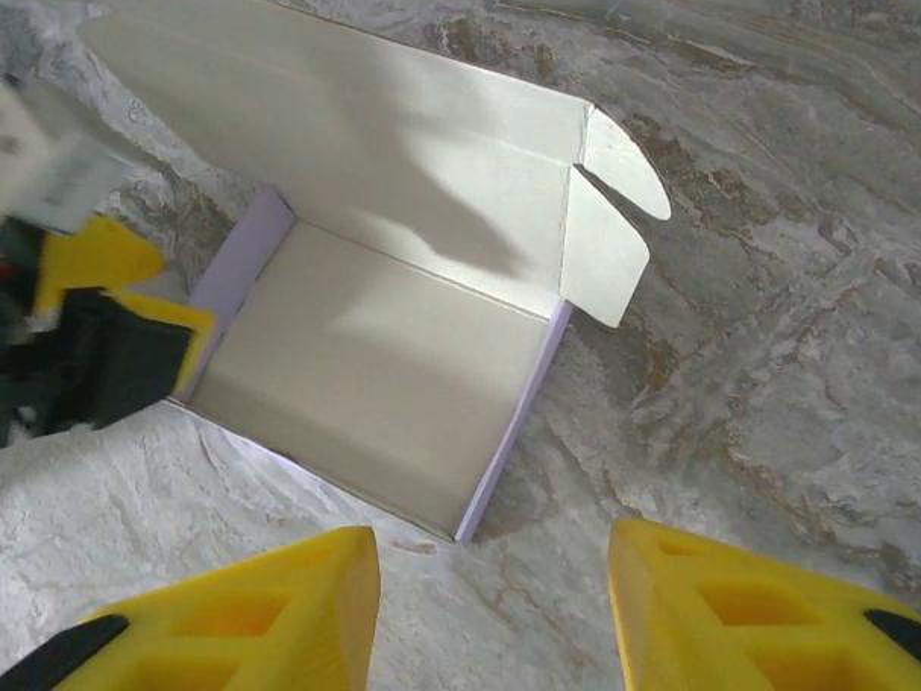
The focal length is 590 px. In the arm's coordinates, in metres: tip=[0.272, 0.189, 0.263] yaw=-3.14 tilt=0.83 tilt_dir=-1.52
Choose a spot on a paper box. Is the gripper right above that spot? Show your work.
Paper box: pixel (440, 234)
Going straight down, the gripper lands at: (517, 563)
Offset right in the picture ~ -0.035 m
Offset up in the picture ~ 0.160 m
Picture right, in the arm's axes = (cos(yaw), sin(yaw)) = (cos(-3.14), sin(-3.14)) = (-1.000, -0.002)
Picture up, in the arm's axes = (-sin(yaw), cos(yaw)) = (0.002, -1.000)
Move = offset right * picture right + offset up * picture up = -0.035 * (-1.000, -0.002) + 0.160 * (0.002, -1.000) = (0.035, -0.160) m
Target = tip + move = (0.272, 0.189) + (0.035, -0.160) = (0.307, 0.029) m
Length of the move = sqrt(0.035**2 + (-0.160)**2) = 0.164 m
Lined up (within 0.02 m)? 0.164 >= 0.02, so no
